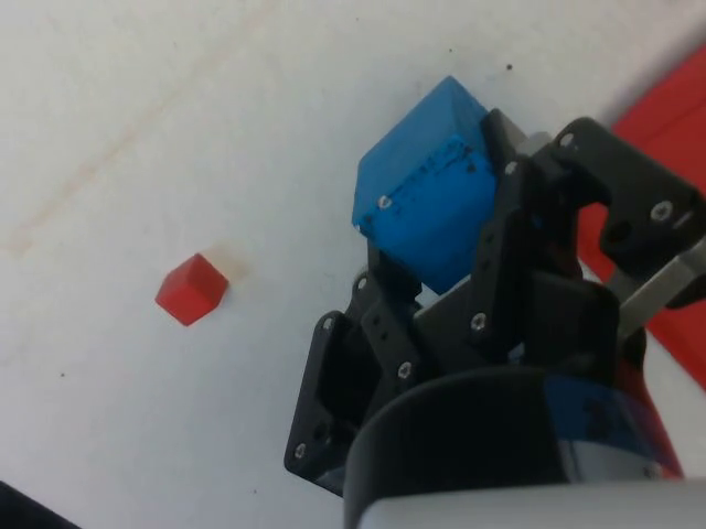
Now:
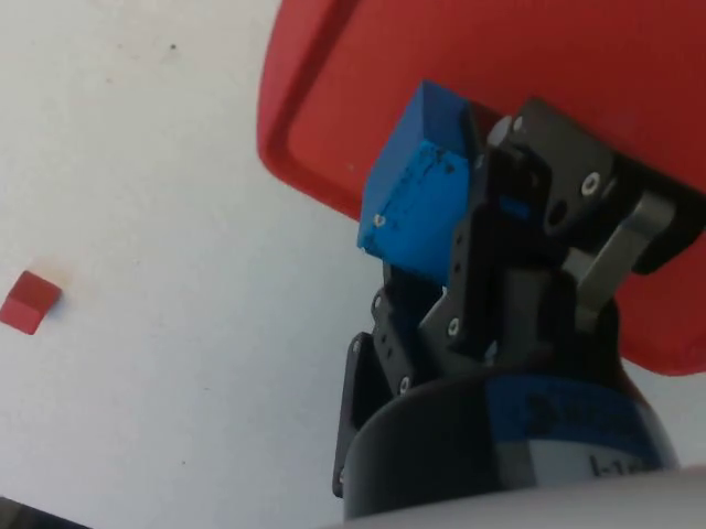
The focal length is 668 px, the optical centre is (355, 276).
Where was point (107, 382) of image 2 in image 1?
[219, 391]
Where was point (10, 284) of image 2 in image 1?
[170, 265]
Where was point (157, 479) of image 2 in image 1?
[213, 503]
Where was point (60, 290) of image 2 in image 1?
[227, 280]
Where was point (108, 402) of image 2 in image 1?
[208, 412]
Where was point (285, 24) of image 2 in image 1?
[680, 81]
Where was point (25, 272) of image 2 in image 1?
[196, 255]
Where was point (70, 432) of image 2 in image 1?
[142, 435]
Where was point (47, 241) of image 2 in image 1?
[243, 230]
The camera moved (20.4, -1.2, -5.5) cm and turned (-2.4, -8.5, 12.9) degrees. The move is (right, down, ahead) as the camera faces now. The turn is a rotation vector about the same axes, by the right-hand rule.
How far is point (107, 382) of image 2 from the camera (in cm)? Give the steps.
In image 1: (219, 391)
Lens distortion: small
Without the rotation = (219, 391) rotated by (2.4, 8.5, -12.9) degrees = (345, 377)
Parallax in x = 345 - 107 = 238 px
Pixels from centre = 345 - 355 = -10 px
Depth = (focal length × move right - pixels from centre × move ahead) / parallax = (668 × 20.4 - (-10) × (-5.5)) / 238 = (13627.2 - 55) / 238 = 13572.2 / 238 = 57.0 cm
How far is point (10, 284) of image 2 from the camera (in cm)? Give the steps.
In image 1: (170, 265)
Lens distortion: small
Without the rotation = (170, 265) rotated by (2.4, 8.5, -12.9) degrees = (271, 267)
Parallax in x = 271 - 10 = 261 px
Pixels from centre = 271 - 355 = -84 px
Depth = (focal length × move right - pixels from centre × move ahead) / parallax = (668 × 20.4 - (-84) × (-5.5)) / 261 = (13627.2 - 462) / 261 = 13165.2 / 261 = 50.4 cm
